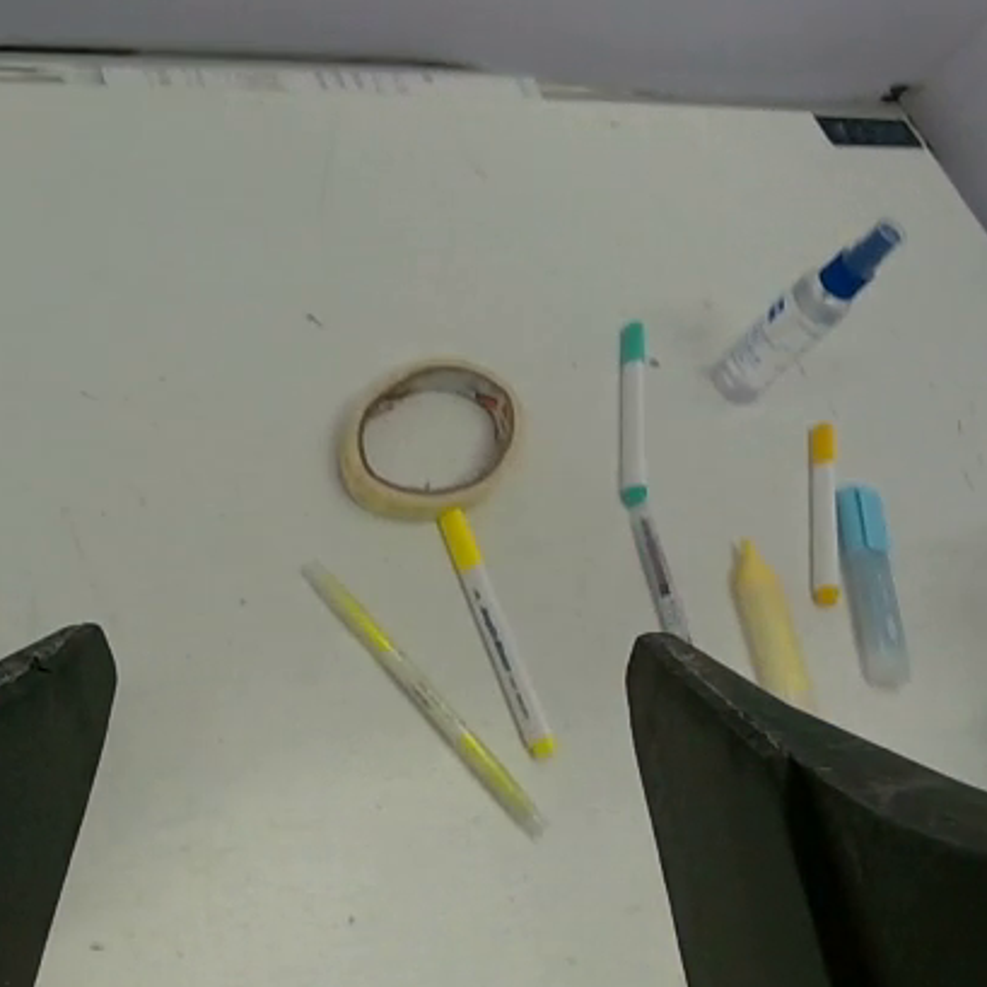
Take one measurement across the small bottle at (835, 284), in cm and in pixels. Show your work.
Actual span ≈ 13.0 cm
Edge pixels: (719, 391), (899, 227)
Span in pixels = √((899 − 719)² + (391 − 227)²) = 244 px
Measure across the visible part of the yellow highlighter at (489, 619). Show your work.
Actual span ≈ 12.4 cm
Edge pixels: (447, 510), (544, 757)
Span in pixels = √((544 − 447)² + (757 − 510)²) = 265 px
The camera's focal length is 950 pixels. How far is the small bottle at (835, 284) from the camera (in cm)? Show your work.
Depth = focal length × actual span ÷ span in pixels = 950 × 13.0 ÷ 244 = 50.6 cm
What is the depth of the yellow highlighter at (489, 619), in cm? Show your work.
Depth = focal length × actual span ÷ span in pixels = 950 × 12.4 ÷ 265 = 44.5 cm
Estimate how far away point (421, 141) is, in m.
0.58
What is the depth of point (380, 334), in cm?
50.3
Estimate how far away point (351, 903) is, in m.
0.37
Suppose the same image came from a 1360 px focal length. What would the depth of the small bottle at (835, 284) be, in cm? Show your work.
Depth = focal length × actual span ÷ span in pixels = 1360 × 13.0 ÷ 244 = 72.5 cm
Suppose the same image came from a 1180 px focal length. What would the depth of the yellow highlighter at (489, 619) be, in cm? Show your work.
Depth = focal length × actual span ÷ span in pixels = 1180 × 12.4 ÷ 265 = 55.2 cm
